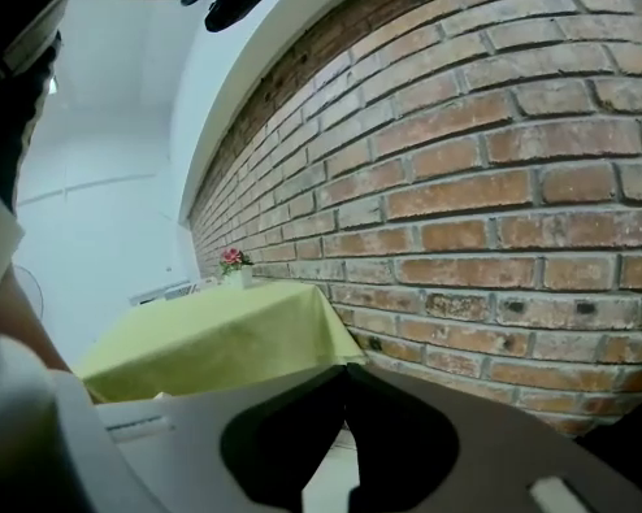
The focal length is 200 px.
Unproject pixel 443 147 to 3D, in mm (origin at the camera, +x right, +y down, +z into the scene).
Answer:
(181, -171, 245)

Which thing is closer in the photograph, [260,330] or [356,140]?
[356,140]

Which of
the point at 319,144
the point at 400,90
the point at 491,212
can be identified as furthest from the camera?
the point at 319,144

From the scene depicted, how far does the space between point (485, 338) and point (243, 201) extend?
2.996 ft

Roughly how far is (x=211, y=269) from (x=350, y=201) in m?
1.659

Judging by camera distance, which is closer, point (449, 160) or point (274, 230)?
point (449, 160)

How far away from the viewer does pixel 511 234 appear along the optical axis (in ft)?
0.642

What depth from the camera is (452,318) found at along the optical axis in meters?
0.279

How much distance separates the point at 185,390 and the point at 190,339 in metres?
0.095

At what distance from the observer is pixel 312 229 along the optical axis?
1.674 ft

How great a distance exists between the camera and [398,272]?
0.345 meters

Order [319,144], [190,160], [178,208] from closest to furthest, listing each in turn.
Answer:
[319,144], [190,160], [178,208]

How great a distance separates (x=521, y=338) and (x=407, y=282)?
21.6 centimetres

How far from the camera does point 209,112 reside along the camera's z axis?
2.062 ft

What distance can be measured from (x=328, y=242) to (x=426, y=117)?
327 millimetres

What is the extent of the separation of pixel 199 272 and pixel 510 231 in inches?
110.48

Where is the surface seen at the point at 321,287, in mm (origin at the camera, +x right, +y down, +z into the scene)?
(1, 84, 527)

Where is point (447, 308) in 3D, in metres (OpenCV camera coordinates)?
(0.213, 0.087, 0.283)

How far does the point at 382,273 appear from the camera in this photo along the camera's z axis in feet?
1.227

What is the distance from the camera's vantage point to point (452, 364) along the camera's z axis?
0.930 feet

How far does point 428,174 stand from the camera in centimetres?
27.3

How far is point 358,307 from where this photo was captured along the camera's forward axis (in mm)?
444

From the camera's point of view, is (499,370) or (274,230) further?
(274,230)
